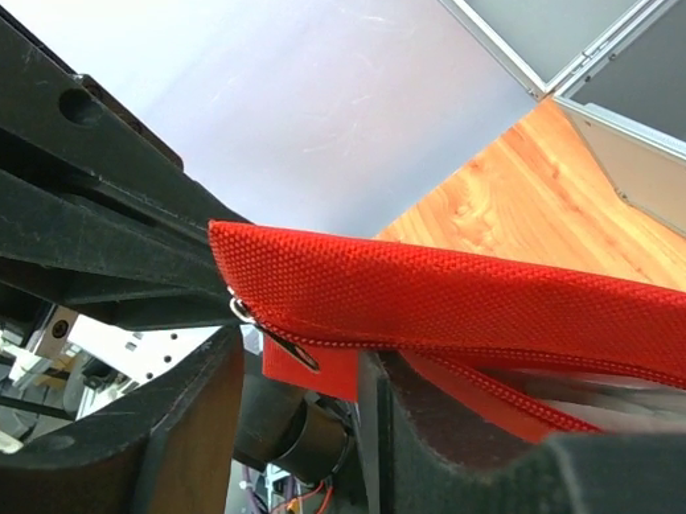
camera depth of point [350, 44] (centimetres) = 61.5
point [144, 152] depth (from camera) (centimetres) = 13.2
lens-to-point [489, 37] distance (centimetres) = 42.1
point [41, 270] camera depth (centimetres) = 14.9
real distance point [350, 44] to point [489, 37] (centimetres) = 22.8
